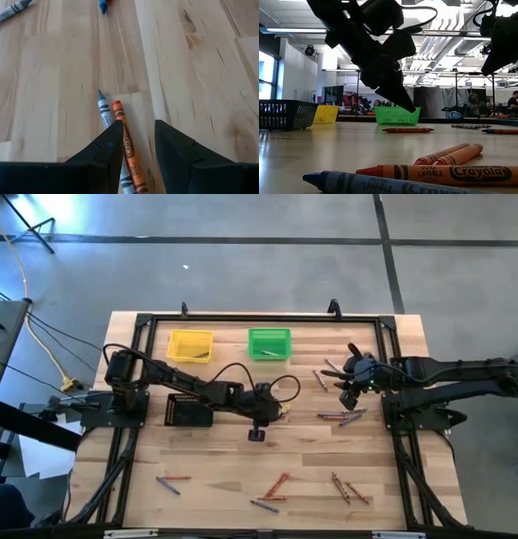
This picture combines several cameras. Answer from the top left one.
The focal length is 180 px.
Prompt: how far till the fingertips are even with the grey crayon near (104,110)
Give it in centimeters. Use a full sentence.
Response: Depth-wise, along the approach, the grey crayon near (104,110) lies in front of the fingers by 4.3 cm.

Prompt: Sideways, where's the grey crayon near (104,110) compared to the fingertips? Give it in centimeters. Use a full sentence.
Response: For the fingers to line up with the grey crayon near (104,110), the hand should shift 2.7 cm to the left.

Prompt: Lateral offset, tool tip to the orange crayon near (127,145)? Give it in centimeters. Use a full sentence.
Response: The left/right gap between the gripper fingers and the orange crayon near (127,145) measures 0.8 cm to the left.

Prompt: State the up/down offset of the orange crayon near (127,145) from the gripper's pointing line in the gripper's frame. Give it in centimeters. Use a full sentence.
Response: The gripper's vertical error to the orange crayon near (127,145), expressed in its own frame, is 2.8 cm down.

